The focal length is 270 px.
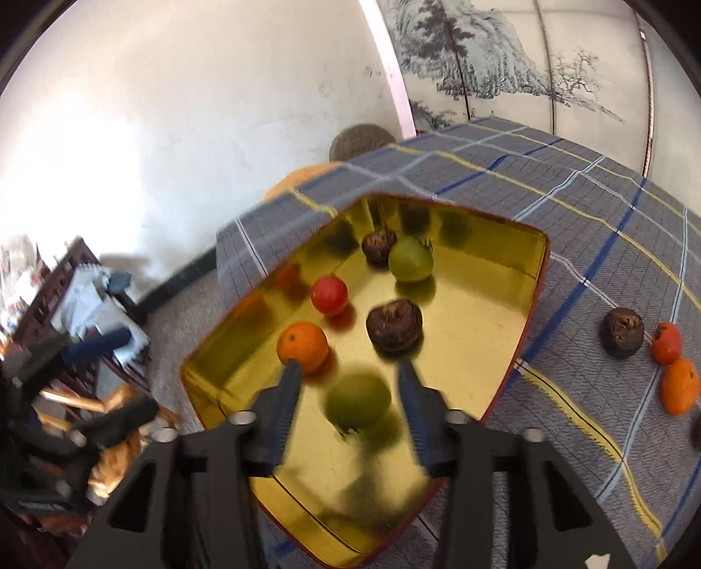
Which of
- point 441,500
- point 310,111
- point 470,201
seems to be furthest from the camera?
point 310,111

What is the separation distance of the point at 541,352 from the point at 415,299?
0.354 feet

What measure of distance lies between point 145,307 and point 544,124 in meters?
2.516

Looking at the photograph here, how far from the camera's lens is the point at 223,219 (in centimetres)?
149.7

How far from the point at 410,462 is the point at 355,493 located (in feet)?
0.123

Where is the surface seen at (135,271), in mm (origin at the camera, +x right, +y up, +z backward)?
(-1420, 176, -1387)

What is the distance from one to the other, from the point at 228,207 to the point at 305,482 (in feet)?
5.371

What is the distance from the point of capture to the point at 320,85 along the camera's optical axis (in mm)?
1208

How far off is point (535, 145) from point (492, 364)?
0.461m

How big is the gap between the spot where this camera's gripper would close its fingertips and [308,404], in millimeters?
68

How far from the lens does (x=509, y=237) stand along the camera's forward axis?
17.7 cm

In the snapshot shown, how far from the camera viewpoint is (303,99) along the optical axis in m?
1.230

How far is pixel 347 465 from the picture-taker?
0.142m

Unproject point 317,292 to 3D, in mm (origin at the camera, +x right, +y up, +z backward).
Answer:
(-24, 4, -208)

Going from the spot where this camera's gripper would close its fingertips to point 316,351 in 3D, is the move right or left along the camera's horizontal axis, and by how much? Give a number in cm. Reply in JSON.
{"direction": "left", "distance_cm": 2.3}

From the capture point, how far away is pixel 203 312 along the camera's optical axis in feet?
4.471

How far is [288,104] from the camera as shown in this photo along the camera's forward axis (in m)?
1.221

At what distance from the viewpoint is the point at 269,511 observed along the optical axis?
91mm

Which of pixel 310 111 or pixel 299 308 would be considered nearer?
pixel 299 308

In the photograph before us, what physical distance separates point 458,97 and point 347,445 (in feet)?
5.018

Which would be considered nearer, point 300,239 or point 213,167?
point 300,239

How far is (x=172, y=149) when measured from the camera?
1.092 metres

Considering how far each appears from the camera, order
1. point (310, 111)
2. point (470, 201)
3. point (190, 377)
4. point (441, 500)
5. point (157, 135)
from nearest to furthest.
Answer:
point (441, 500) < point (190, 377) < point (470, 201) < point (157, 135) < point (310, 111)

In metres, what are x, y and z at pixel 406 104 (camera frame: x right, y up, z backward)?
(0.375, 1.236, -1.375)

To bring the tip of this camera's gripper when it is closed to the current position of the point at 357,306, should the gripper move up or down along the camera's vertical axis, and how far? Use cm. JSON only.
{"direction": "up", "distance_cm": 2.9}

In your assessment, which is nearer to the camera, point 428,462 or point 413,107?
point 428,462

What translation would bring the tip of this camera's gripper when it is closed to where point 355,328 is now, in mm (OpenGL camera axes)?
(5, 13, -82)
